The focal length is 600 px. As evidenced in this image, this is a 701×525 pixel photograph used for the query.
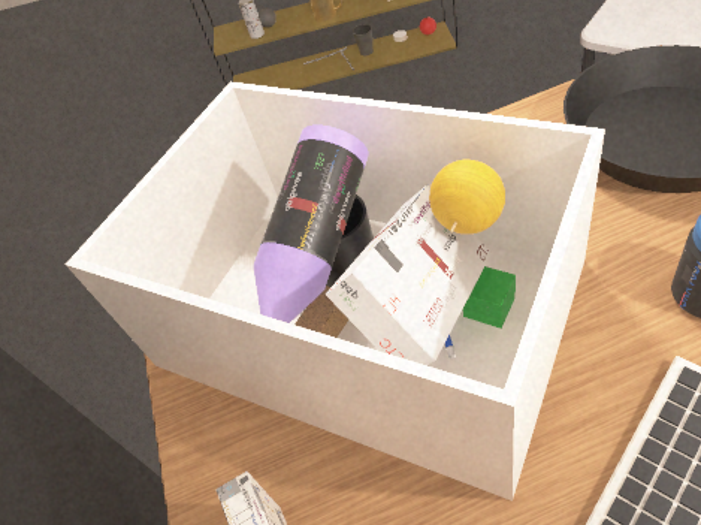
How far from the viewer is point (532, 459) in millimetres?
494

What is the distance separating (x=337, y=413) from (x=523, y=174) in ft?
0.894

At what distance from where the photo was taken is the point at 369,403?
44.7 centimetres

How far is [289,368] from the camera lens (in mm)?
466

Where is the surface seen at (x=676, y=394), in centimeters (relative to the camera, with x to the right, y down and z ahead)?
(27.0, 10.9, 48.6)

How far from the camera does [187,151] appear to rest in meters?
0.594

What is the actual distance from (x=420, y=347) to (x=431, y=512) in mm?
146

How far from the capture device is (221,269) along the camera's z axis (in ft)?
2.248

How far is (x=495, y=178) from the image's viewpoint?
50.5cm

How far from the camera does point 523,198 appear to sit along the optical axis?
0.568 meters

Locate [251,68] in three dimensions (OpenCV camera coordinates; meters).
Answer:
(-0.408, -0.803, 2.491)

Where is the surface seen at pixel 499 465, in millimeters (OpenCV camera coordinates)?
(109, 148, 430)

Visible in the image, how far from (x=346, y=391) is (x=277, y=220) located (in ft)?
0.538

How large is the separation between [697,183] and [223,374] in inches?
20.20

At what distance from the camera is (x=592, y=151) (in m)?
0.469

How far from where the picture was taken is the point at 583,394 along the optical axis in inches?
20.48
